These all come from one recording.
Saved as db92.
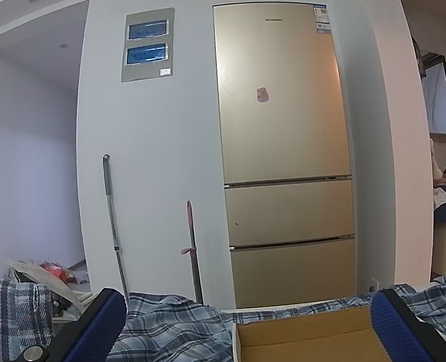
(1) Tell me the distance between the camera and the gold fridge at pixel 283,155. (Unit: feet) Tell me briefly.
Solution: 3.7 ft, roughly.
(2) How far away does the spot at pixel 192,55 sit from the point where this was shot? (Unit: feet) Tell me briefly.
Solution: Somewhere near 5.5 ft.
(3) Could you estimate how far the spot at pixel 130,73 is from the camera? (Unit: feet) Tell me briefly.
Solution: 5.6 ft from the camera.
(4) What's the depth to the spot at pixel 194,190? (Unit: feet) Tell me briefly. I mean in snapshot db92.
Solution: Maybe 5.5 ft.
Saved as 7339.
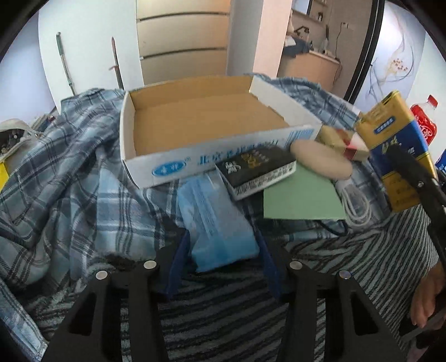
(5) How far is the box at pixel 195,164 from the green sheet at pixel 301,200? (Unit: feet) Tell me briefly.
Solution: About 0.3 ft apart.
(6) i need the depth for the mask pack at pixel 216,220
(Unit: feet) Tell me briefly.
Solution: Depth: 0.4 ft.
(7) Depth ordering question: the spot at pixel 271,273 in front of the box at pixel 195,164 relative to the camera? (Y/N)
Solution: Y
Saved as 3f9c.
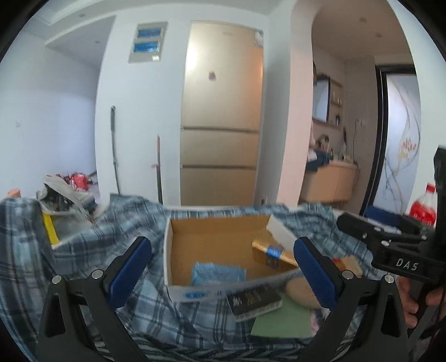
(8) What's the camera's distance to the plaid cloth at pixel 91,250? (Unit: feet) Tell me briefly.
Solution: Its depth is about 0.7 ft.
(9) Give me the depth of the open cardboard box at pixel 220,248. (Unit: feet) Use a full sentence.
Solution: The open cardboard box at pixel 220,248 sits about 1.1 ft away.
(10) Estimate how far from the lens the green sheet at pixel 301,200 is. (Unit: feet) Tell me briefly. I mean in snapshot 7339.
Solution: I'd say 0.4 ft.
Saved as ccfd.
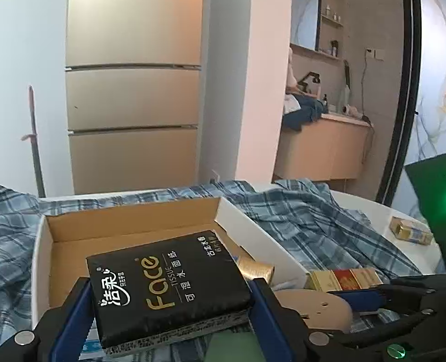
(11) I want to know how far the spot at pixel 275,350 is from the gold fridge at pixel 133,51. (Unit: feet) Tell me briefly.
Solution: Looks like 3.5 ft.
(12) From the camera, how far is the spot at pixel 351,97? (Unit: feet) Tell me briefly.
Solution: 6.7 ft from the camera.
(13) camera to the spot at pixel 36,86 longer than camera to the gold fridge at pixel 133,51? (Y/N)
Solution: Y
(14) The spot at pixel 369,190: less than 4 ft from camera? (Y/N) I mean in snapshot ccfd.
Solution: N
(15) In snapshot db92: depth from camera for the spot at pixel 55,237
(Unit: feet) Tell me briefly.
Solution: The spot at pixel 55,237 sits about 10.1 ft away.
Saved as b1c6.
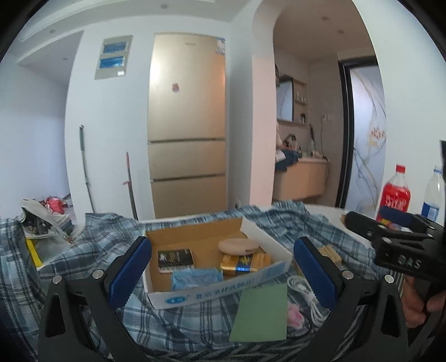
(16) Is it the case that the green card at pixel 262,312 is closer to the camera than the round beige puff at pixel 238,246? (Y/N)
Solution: Y
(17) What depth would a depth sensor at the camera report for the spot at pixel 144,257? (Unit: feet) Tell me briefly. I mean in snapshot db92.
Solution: Approximately 5.5 ft.
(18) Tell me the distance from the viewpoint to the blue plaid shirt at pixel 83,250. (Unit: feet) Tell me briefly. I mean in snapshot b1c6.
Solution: I'd say 0.7 ft.
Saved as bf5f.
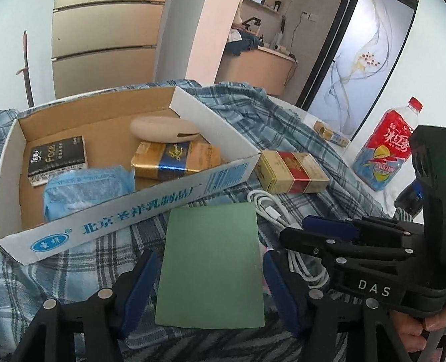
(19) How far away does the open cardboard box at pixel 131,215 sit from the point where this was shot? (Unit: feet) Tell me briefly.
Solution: Somewhere near 0.5 ft.
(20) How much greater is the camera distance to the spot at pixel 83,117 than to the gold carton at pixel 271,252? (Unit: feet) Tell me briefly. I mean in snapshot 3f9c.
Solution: About 6.6 ft.
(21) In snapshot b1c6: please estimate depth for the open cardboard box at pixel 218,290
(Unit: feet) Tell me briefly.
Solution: Approximately 0.7 ft.
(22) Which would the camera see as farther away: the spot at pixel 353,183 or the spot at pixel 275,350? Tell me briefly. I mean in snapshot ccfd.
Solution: The spot at pixel 353,183 is the more distant one.
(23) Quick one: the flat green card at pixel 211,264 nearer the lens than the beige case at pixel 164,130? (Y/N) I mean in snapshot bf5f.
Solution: Y
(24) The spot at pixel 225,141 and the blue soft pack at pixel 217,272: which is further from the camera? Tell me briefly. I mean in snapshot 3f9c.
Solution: The spot at pixel 225,141 is further.
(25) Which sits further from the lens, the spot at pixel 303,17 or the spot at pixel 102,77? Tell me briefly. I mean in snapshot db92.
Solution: the spot at pixel 102,77
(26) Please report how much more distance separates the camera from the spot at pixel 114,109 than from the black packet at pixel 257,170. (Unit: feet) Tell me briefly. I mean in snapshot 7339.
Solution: 0.4 ft more distance.
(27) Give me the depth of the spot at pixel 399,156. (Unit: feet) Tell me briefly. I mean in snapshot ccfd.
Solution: I'd estimate 5.8 ft.
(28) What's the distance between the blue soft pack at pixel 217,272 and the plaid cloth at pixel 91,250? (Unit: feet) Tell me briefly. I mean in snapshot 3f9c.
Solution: The distance is about 0.7 ft.
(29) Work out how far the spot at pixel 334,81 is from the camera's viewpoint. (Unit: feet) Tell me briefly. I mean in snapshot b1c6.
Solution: Estimated at 4.9 ft.
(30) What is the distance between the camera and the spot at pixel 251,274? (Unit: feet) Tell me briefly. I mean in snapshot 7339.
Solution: It's roughly 0.3 ft from the lens.
